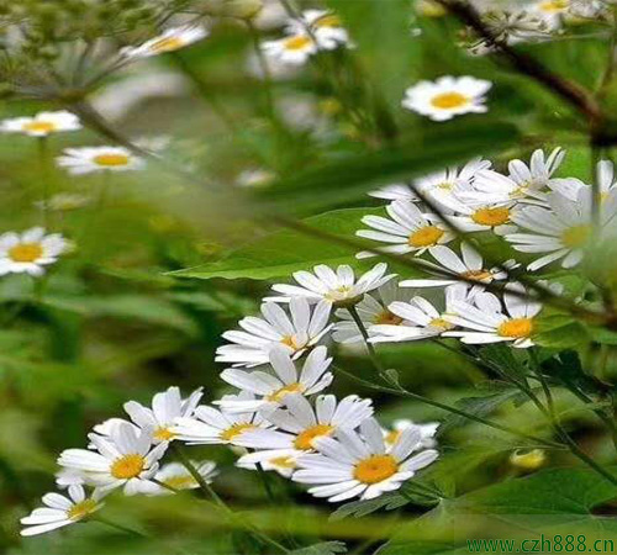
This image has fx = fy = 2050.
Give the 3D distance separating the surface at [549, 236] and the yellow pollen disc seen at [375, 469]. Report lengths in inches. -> Just about 3.2 in.
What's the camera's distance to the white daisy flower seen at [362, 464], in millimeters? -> The camera is 533 mm from the white daisy flower seen at [362, 464].
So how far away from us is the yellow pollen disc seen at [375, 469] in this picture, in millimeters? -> Depth: 532 mm.
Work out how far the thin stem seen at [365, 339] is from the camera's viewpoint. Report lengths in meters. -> 0.568 m, roughly.
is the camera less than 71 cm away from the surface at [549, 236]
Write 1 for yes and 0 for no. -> 1
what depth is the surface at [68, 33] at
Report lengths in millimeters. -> 517 mm, roughly.
